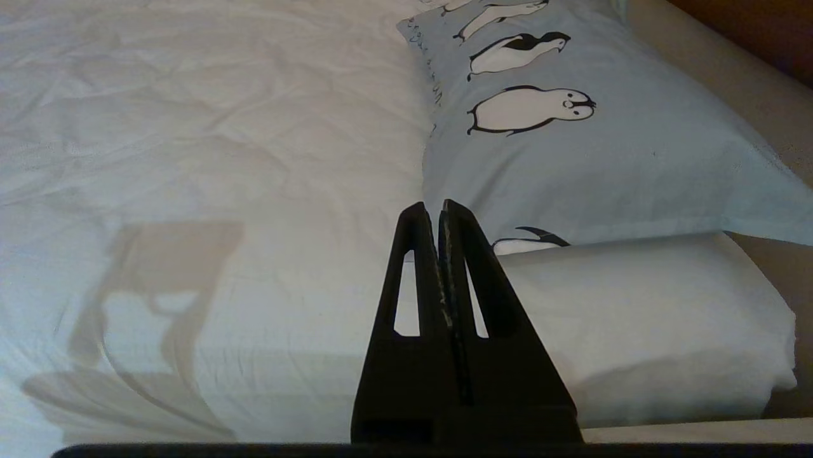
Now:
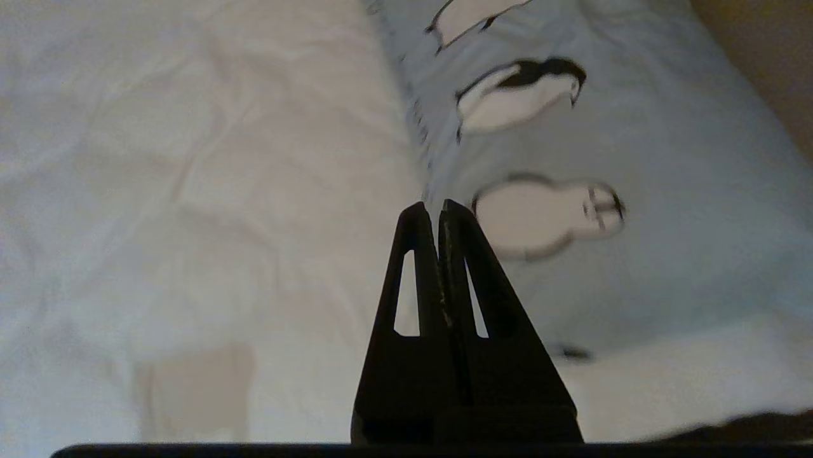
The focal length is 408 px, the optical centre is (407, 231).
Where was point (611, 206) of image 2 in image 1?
[584, 102]
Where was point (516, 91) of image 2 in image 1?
[517, 50]
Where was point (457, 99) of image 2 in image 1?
[471, 60]
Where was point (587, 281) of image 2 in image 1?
[564, 154]
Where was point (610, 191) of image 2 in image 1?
[584, 95]
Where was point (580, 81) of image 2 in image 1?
[566, 40]
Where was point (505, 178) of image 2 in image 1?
[503, 90]
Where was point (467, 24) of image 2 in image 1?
[485, 22]
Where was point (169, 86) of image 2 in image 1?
[234, 69]
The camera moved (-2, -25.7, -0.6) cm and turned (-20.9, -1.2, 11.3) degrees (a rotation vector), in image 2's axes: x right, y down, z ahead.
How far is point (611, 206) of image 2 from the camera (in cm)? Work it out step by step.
Match in image 1: (584, 102)
Lens distortion: small
Without the rotation = (584, 102) rotated by (20.9, 1.2, -11.3) degrees = (585, -141)
Parallax in y = -141 - 206 = -347 px
Pixels from centre = -141 - 231 = -372 px
Depth = (focal length * move down - pixels from centre * move ahead) / parallax = (408 * (-25.7) - (-372) * (-0.6)) / (-347) = (-10485.6 - 223.2) / (-347) = -10708.8 / (-347) = 30.9 cm
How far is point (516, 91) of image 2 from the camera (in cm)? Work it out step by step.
Match in image 1: (517, 50)
Lens distortion: small
Without the rotation = (517, 50) rotated by (20.9, 1.2, -11.3) degrees = (494, -204)
Parallax in y = -204 - 91 = -295 px
Pixels from centre = -204 - 231 = -435 px
Depth = (focal length * move down - pixels from centre * move ahead) / parallax = (408 * (-25.7) - (-435) * (-0.6)) / (-295) = (-10485.6 - 261) / (-295) = -10746.6 / (-295) = 36.4 cm
